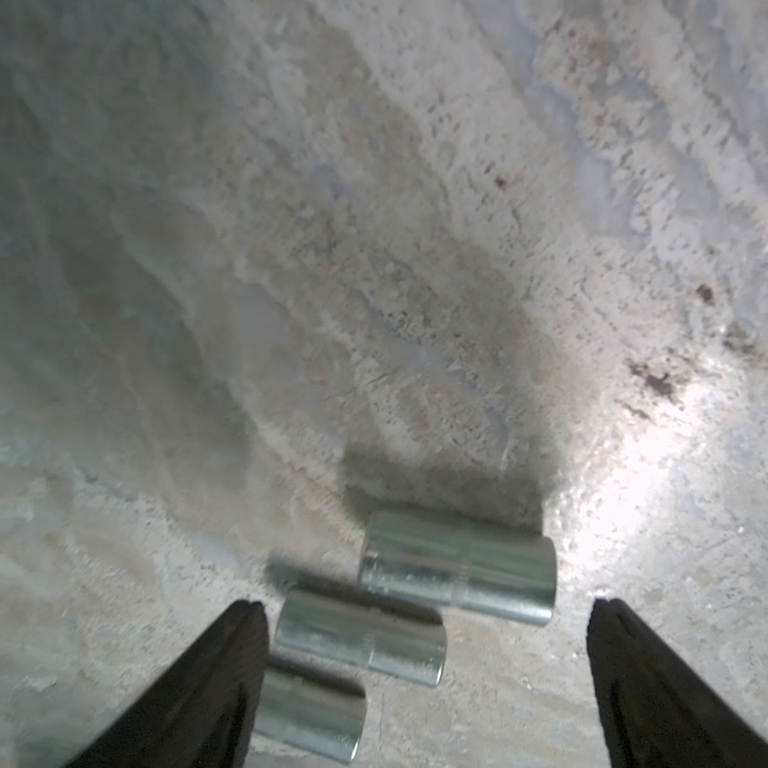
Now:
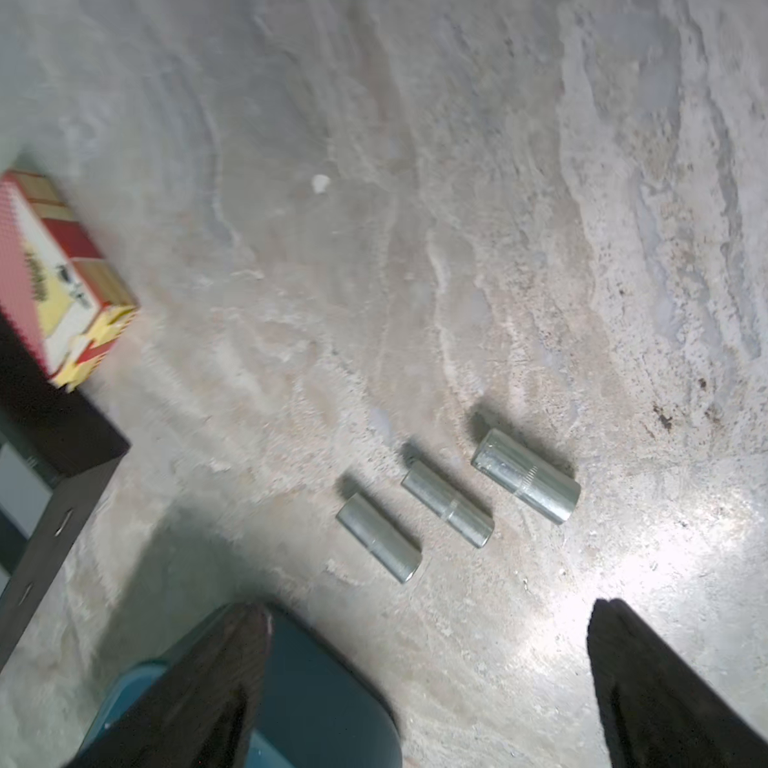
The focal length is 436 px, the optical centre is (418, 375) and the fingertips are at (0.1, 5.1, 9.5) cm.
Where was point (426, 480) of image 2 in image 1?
[317, 618]
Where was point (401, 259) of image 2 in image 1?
[97, 287]
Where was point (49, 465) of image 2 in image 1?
out of view
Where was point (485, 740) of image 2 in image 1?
out of view
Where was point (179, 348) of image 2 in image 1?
out of view
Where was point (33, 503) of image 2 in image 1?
out of view
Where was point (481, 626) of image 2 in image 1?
[490, 750]
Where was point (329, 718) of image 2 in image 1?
out of view
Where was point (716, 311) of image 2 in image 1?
[691, 144]
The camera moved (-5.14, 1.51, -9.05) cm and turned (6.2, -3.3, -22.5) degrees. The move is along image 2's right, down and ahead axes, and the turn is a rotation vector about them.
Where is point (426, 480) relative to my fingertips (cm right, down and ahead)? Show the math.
In image 1: (317, 618)
Lens distortion: small
Without the rotation = (317, 618) rotated by (-6.2, 3.3, 22.5) degrees = (239, 621)
Disparity in x = 239 - 426 = -187 px
Pixels from centre = 239 - 418 = -179 px
Depth = (focal length × move right - pixels from centre × move ahead) / disparity = (436 × (-5.14) - (-179) × (-9.05)) / (-187) = (-2241.04 - 1619.95) / (-187) = -3860.99 / (-187) = 20.6 cm
Right of the camera ≈ 0.4 cm
Down from the camera ≈ 4.6 cm
From the fingertips = (right, down, depth) - fingertips = (0.4, 4.6, 20.6) - (0.1, 5.1, 9.5) = (0.3, -0.5, 11.1) cm
Between the fingers? no
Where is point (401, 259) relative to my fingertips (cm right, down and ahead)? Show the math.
In image 1: (97, 287)
Lens distortion: small
Without the rotation = (97, 287) rotated by (-6.2, 3.3, 22.5) degrees = (187, 233)
Disparity in x = 187 - 401 = -214 px
Pixels from centre = 187 - 418 = -231 px
Depth = (focal length × move right - pixels from centre × move ahead) / disparity = (436 × (-5.14) - (-231) × (-9.05)) / (-214) = (-2241.04 - 2090.55) / (-214) = -4331.59 / (-214) = 20.2 cm
Right of the camera ≈ -0.8 cm
Down from the camera ≈ -5.0 cm
From the fingertips = (right, down, depth) - fingertips = (-0.8, -5.0, 20.2) - (0.1, 5.1, 9.5) = (-0.9, -10.1, 10.7) cm
Between the fingers? no
